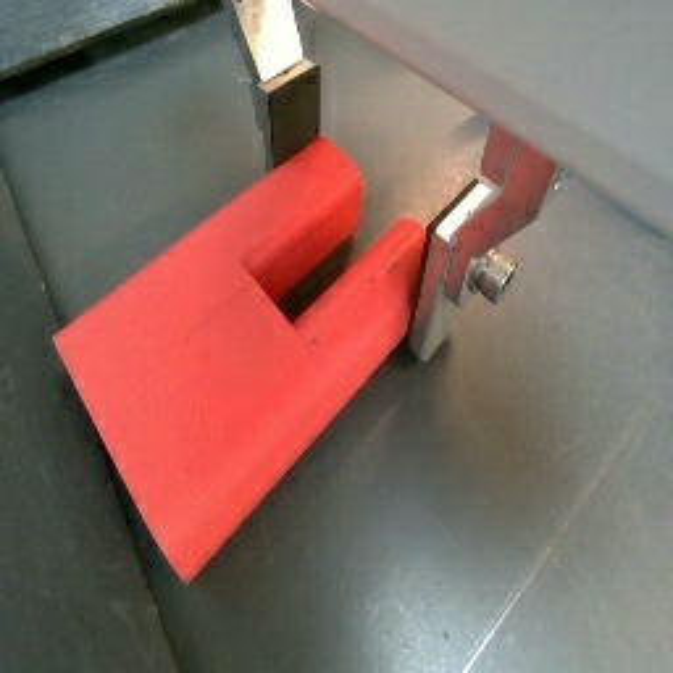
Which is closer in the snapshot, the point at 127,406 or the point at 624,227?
the point at 127,406

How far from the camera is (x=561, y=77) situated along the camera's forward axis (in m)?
0.05

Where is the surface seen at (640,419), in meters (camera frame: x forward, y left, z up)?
(0.131, -0.100, -0.019)

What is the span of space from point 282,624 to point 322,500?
26 mm

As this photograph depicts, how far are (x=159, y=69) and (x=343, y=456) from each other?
0.18 metres

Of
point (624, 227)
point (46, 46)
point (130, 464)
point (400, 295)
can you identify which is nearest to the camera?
point (130, 464)

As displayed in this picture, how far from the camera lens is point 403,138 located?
0.619 ft

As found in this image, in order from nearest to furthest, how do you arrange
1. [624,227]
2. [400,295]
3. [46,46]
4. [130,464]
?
[130,464], [400,295], [624,227], [46,46]

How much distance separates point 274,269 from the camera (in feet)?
0.44

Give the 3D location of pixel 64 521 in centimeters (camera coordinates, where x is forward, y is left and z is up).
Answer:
(9.4, 6.1, -3.2)

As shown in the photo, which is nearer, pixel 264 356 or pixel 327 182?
pixel 264 356

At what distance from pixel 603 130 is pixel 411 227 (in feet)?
0.28

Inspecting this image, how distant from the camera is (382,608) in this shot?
0.346 ft

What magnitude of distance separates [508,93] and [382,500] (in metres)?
0.09

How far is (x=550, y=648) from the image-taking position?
4.05 inches

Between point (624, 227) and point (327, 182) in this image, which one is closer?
point (327, 182)

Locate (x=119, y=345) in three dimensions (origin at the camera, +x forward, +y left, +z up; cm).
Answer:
(10.7, 5.5, -0.1)

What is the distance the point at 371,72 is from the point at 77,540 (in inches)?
7.80

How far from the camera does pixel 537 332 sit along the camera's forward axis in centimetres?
14.5

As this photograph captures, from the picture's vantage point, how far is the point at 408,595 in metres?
0.11

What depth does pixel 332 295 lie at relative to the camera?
0.399 ft

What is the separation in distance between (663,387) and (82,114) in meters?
0.25

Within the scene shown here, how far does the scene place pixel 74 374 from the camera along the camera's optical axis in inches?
4.07
